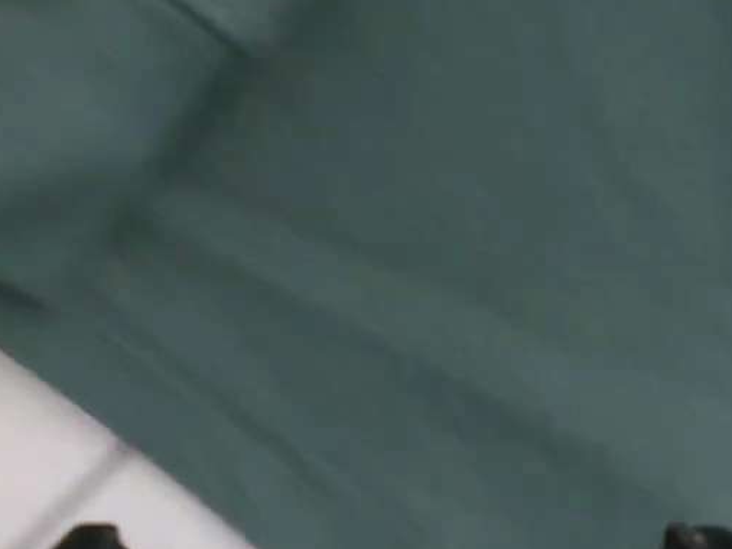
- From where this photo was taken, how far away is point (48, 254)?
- Around 8.6 inches
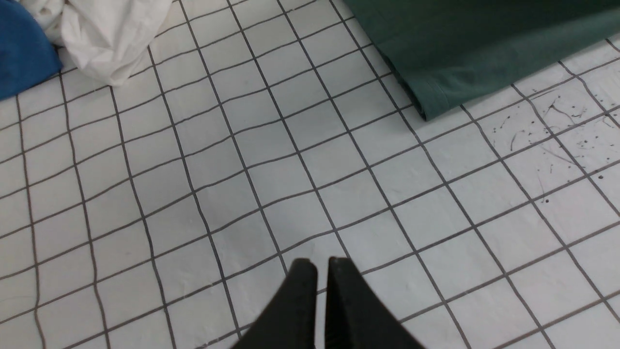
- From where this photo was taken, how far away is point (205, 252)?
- Around 13.7 inches
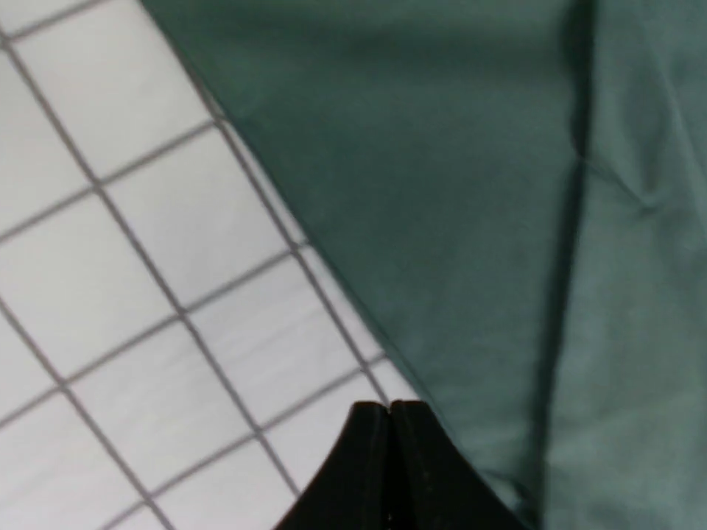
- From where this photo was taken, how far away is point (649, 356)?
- Around 9.9 inches
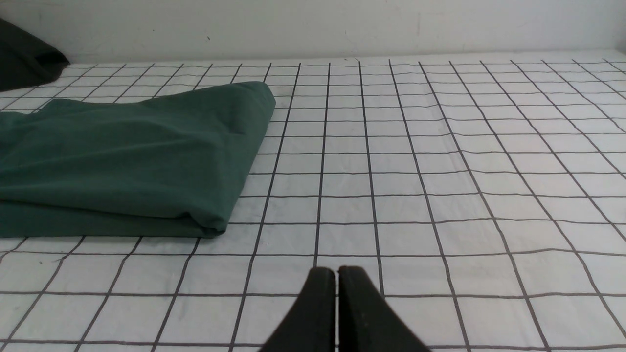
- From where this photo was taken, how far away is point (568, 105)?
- Around 23.4 inches
